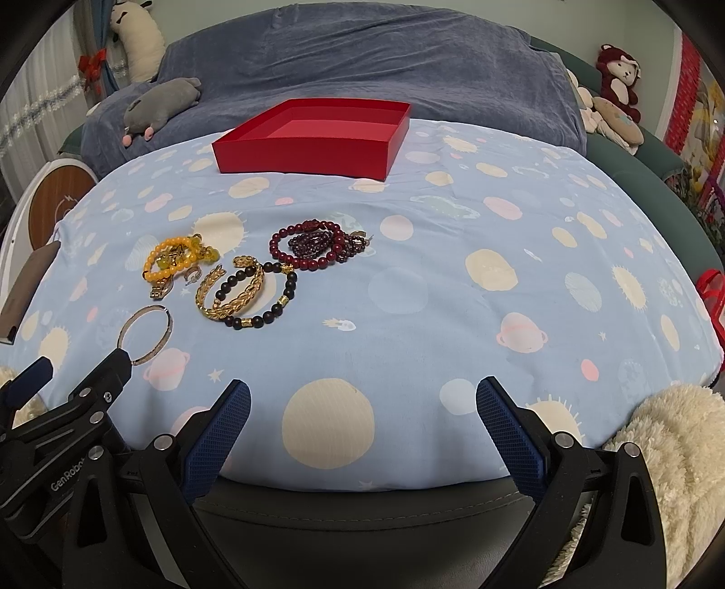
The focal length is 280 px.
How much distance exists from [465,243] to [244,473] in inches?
9.55

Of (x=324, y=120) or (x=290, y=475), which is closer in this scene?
(x=290, y=475)

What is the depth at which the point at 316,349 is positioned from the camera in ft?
0.57

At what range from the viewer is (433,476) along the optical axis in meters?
0.13

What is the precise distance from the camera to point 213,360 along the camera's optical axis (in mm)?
168

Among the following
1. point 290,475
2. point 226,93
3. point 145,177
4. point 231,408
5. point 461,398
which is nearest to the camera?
point 231,408

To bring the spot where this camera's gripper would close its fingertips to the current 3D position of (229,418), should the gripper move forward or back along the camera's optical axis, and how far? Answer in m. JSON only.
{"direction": "back", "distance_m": 0.039}

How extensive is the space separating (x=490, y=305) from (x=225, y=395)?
0.18m

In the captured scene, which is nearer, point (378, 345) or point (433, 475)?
point (433, 475)

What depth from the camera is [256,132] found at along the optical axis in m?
0.38

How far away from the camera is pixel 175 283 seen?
20.9cm

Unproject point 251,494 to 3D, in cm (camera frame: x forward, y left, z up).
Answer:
(12.0, 6.1, -10.4)

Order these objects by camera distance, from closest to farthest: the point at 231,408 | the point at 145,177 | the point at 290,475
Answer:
the point at 231,408 < the point at 290,475 < the point at 145,177

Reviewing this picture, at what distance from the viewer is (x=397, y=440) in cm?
14.1

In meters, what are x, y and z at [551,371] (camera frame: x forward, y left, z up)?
(0.161, -0.131, -0.046)

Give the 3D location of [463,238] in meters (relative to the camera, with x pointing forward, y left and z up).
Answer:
(0.240, -0.091, 0.061)

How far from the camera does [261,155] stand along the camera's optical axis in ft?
0.99

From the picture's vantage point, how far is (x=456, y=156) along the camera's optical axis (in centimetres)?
35.7

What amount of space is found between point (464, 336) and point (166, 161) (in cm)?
60.1

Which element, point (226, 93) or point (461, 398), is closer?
point (461, 398)

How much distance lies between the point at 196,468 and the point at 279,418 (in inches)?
3.45

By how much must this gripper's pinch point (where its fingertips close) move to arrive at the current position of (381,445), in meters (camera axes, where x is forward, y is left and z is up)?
(0.010, -0.009, -0.040)

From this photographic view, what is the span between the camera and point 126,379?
11.0cm

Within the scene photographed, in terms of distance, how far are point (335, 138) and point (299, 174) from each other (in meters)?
0.07

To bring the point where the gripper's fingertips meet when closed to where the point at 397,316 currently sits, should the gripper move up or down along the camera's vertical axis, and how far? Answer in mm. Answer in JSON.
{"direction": "up", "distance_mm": 29}

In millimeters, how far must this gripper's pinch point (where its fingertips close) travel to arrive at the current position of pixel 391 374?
39

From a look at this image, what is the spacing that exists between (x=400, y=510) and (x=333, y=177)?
12.75 inches
